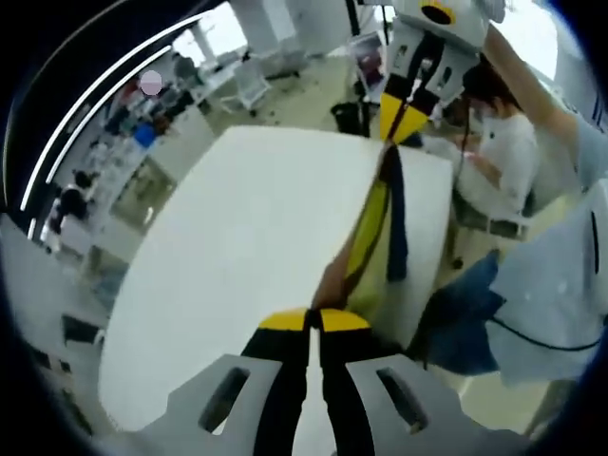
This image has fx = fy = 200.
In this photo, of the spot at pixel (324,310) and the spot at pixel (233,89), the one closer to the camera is the spot at pixel (324,310).
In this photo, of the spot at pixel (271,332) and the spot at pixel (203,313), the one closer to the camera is the spot at pixel (271,332).
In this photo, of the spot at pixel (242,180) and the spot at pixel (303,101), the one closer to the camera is the spot at pixel (242,180).
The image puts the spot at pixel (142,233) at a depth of 187 cm.
